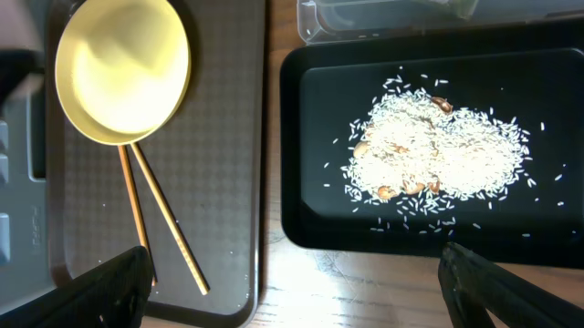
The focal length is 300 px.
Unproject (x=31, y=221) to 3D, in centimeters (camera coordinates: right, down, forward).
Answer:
(-32.9, 7.6, 37.4)

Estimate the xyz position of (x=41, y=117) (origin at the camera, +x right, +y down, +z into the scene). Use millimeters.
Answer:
(-320, -59, 378)

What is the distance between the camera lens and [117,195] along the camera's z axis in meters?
0.375

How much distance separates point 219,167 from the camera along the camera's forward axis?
336 mm

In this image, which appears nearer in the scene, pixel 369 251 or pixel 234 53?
pixel 369 251

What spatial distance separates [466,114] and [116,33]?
40.1 cm

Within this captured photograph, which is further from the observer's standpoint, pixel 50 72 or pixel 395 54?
pixel 50 72

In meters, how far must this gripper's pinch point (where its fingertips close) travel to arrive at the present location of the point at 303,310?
0.260

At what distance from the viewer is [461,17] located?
0.263 meters

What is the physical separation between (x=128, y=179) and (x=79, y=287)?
33.3 cm

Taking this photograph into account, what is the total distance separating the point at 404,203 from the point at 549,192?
12.0 cm

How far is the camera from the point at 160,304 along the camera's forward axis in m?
0.365

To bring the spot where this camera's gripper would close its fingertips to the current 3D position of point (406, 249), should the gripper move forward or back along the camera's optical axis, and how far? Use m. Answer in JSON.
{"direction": "forward", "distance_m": 0.177}

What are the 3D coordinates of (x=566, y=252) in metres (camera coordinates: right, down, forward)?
(0.233, 0.076, 0.248)

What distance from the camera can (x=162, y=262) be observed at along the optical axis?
361mm

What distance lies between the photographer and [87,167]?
386 mm

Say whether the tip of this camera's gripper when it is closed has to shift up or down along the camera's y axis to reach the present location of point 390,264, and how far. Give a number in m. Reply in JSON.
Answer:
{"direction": "down", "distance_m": 0.068}

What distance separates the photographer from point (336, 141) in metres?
0.301

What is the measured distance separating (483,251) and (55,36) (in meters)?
0.548

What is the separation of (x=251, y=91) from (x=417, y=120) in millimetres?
172

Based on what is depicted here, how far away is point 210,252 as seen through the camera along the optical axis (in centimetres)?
34.4

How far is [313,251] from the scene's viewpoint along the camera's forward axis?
31.6 cm

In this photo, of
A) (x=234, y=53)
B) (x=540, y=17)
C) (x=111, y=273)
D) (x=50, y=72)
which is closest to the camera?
(x=111, y=273)

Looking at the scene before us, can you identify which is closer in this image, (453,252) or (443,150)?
(453,252)

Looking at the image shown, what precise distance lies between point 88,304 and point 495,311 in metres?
0.095

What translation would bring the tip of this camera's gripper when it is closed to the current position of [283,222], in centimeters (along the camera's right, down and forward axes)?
(-0.6, 2.3, 18.9)

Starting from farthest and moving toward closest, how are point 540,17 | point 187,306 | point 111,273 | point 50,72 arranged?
point 50,72 > point 187,306 > point 540,17 > point 111,273
